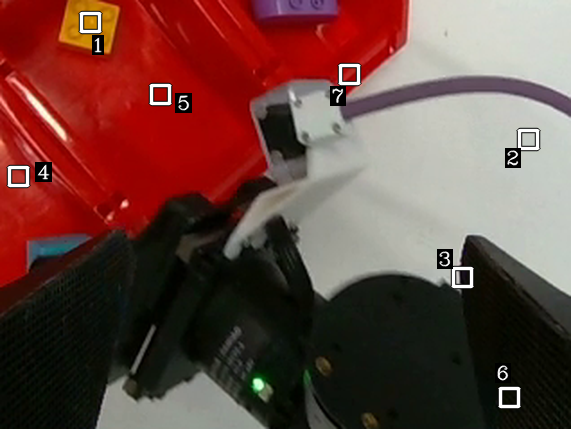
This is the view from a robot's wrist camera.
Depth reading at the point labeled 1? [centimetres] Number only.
43.6
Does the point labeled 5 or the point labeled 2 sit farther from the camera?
point labeled 2
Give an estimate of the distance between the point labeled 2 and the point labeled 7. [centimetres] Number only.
19.4
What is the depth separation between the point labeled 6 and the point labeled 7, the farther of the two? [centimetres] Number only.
36.8
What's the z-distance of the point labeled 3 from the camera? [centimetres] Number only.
15.2
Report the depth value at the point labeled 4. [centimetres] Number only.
44.1
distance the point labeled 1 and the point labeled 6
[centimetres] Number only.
38.7
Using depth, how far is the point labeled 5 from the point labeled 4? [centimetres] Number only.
10.4
